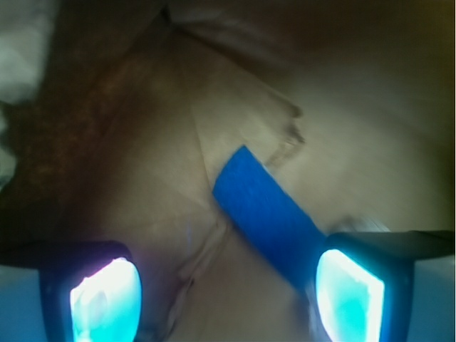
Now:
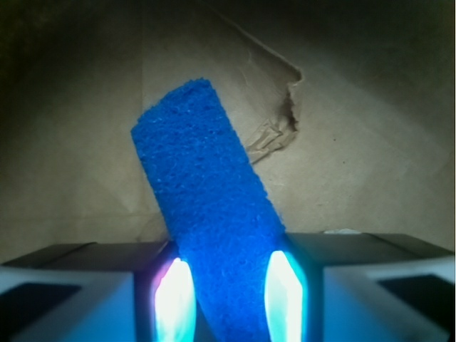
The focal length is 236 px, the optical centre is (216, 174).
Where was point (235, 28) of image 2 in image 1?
[252, 76]
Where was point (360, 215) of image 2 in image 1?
[345, 188]
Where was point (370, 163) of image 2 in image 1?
[349, 155]
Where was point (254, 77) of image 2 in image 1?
[270, 111]
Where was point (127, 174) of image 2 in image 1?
[200, 186]
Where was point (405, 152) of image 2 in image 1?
[370, 145]
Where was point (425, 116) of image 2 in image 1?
[382, 121]
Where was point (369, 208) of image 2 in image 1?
[350, 182]
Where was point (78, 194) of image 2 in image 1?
[170, 204]
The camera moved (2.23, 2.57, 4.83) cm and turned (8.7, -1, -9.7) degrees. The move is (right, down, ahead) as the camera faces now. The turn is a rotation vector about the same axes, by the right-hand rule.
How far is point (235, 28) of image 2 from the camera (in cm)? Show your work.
Match in image 1: (252, 76)
Lens distortion: too large to triangulate
Depth by eye ≈ 8.7 cm
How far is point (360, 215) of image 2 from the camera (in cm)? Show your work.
Match in image 1: (345, 188)
Lens distortion: small
Without the rotation = (345, 188) rotated by (-8.7, 1, 9.7) degrees = (347, 248)
Shift in y = 248 - 215 = 33 px
Pixels from centre = 248 - 174 = 74 px
Depth = (focal length * move down - pixels from centre * move ahead) / shift = (236 * 2.57 - 74 * 4.83) / 33 = (606.52 - 357.42) / 33 = 249.1 / 33 = 7.5 cm
